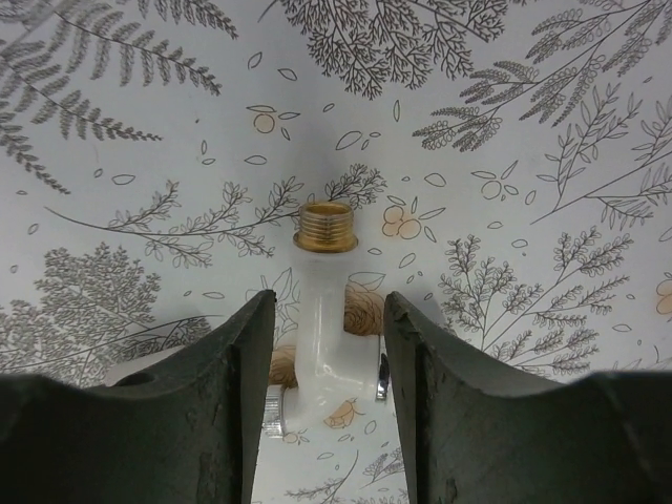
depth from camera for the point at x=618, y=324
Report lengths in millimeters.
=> About 200 mm.
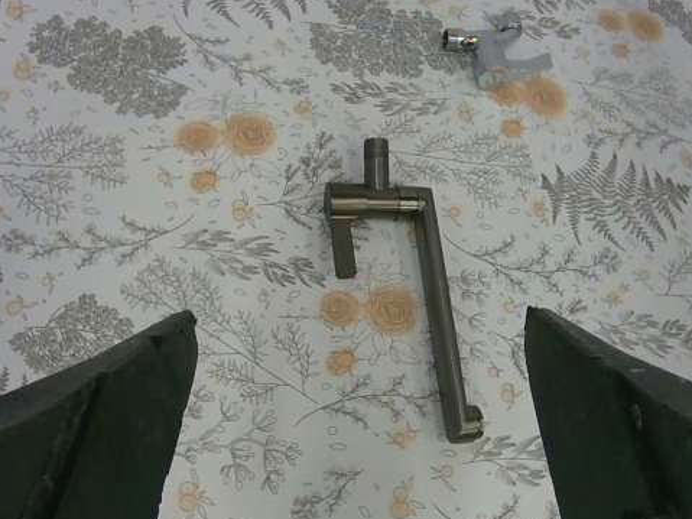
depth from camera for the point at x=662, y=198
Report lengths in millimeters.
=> About 511 mm.
